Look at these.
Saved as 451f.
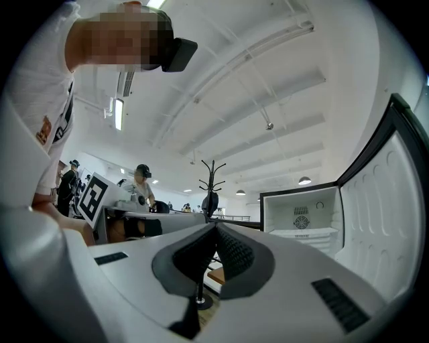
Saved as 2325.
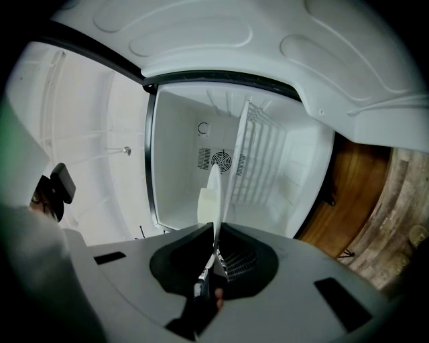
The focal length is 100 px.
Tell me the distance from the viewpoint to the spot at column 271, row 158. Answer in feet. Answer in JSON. {"estimate_ft": 1.2}
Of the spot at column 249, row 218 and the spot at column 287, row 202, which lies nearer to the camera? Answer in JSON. {"estimate": "spot at column 287, row 202"}
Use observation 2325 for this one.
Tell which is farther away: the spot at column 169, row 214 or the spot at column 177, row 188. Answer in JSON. {"estimate": "spot at column 177, row 188"}
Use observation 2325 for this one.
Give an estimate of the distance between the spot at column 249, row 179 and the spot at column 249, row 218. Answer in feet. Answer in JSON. {"estimate_ft": 0.5}
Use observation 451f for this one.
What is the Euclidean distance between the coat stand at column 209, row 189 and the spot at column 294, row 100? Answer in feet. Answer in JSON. {"estimate_ft": 12.0}
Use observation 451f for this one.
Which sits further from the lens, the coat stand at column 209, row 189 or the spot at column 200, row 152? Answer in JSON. {"estimate": "spot at column 200, row 152"}
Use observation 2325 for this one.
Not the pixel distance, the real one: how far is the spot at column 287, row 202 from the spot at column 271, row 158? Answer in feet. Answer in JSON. {"estimate_ft": 0.6}
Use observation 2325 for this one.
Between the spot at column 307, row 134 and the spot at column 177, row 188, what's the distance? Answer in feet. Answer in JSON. {"estimate_ft": 1.5}
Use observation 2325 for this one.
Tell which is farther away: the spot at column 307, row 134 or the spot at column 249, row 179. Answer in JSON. {"estimate": "spot at column 249, row 179"}
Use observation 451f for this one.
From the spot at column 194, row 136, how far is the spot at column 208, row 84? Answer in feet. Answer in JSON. {"estimate_ft": 7.5}
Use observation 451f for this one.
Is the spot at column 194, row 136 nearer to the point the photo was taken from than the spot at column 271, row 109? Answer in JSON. {"estimate": false}
